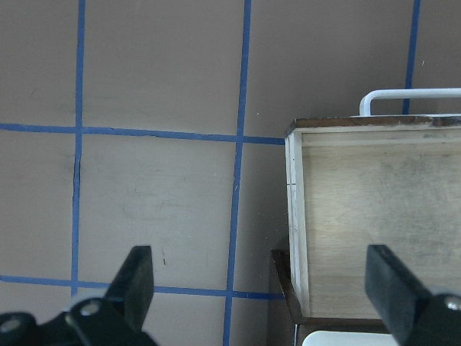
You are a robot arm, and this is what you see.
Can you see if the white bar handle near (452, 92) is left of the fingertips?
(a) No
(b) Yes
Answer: (a) No
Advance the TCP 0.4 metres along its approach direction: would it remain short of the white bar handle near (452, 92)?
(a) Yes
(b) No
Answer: (b) No
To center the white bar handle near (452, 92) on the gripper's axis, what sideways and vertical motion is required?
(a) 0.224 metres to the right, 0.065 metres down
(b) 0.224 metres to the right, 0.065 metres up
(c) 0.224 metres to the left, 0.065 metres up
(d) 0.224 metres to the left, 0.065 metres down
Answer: (b) 0.224 metres to the right, 0.065 metres up
